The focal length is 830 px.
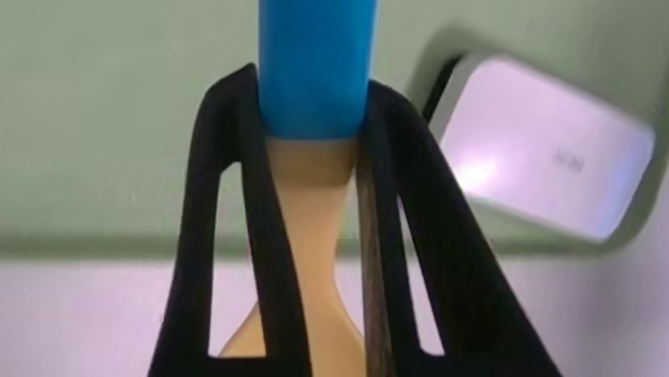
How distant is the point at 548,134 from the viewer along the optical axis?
38.2 cm

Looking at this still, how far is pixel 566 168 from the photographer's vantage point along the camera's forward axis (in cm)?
39.3

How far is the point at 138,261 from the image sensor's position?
325 mm

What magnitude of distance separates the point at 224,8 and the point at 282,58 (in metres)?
0.213

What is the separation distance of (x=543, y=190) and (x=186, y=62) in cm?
17.6

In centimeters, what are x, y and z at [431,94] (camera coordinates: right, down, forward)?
(4.2, -4.3, 38.0)

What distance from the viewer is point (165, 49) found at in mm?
309

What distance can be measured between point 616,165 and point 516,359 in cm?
34.8

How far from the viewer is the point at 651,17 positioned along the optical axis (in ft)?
1.432

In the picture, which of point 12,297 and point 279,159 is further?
point 12,297

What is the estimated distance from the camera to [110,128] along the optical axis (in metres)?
0.308

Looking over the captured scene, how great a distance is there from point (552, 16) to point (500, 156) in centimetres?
8.0

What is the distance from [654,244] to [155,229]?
30.5cm

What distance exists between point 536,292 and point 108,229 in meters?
0.244

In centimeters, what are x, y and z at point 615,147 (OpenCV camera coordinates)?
(13.1, -2.0, 40.8)

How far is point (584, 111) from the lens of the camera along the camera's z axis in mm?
389

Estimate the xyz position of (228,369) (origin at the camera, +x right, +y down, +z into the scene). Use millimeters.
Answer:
(-11, 18, 85)

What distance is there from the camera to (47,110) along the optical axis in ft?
0.961

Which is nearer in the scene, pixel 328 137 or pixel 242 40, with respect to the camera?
pixel 328 137

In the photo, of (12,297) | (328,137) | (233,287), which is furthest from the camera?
(233,287)

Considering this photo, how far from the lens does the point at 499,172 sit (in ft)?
1.231

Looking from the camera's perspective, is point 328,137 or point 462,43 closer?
point 328,137

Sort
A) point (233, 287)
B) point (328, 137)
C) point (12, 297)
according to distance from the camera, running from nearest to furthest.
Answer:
point (328, 137) → point (12, 297) → point (233, 287)
